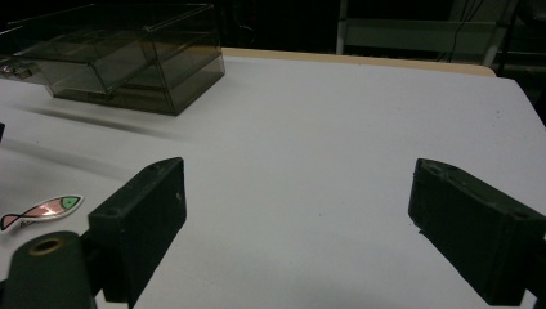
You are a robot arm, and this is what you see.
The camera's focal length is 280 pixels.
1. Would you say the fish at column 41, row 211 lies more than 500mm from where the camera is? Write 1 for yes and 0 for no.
0
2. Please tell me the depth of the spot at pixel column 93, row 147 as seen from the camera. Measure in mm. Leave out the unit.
308
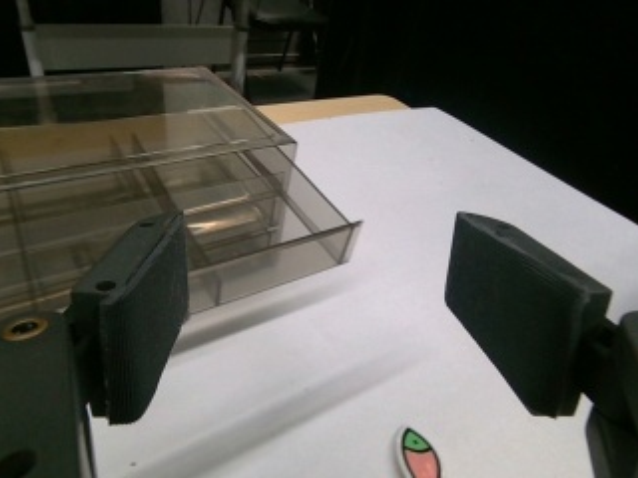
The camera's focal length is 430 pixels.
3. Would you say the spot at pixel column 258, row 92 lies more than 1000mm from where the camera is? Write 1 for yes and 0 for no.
1
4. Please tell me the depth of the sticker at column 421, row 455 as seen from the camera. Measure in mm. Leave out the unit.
229
